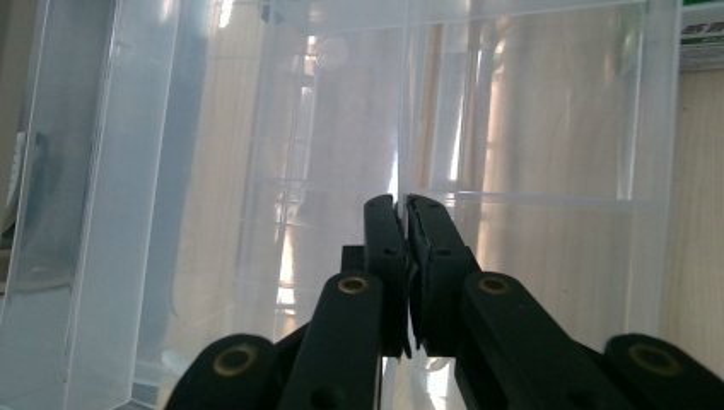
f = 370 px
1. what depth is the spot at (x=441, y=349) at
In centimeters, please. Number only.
8.2
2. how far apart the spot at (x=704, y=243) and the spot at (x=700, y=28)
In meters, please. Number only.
0.125
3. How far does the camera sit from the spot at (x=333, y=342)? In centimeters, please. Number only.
5.9
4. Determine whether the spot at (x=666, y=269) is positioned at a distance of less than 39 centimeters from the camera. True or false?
true
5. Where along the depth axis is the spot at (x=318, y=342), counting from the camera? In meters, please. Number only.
0.059
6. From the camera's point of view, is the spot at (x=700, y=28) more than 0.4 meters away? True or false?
false
